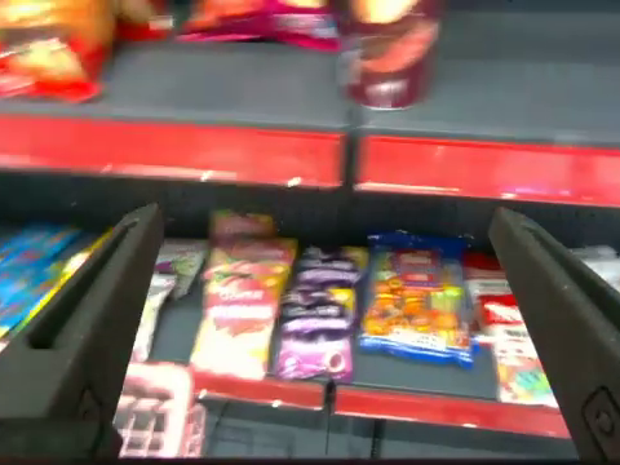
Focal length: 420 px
Can you tell if the point at <153, 23> is more than 25 cm away from the camera? Reply YES or NO.
YES
camera to the point at <532, 136> distance pls
In centimeters, please. Use a full sentence.
Measured from the camera, the point at <532, 136> is 29.4 cm away.
I need the depth offset of the point at <609, 222> relative to the point at <222, 151>, please. In centimeters, please. Use a full sentence.
How much farther the point at <609, 222> is than the point at <222, 151> from the camera: 41.2 cm.
How far from the camera would you say the point at <490, 382> is (centimeters)? Tell me briefly.
The camera depth at the point at <490, 382> is 60.5 cm.
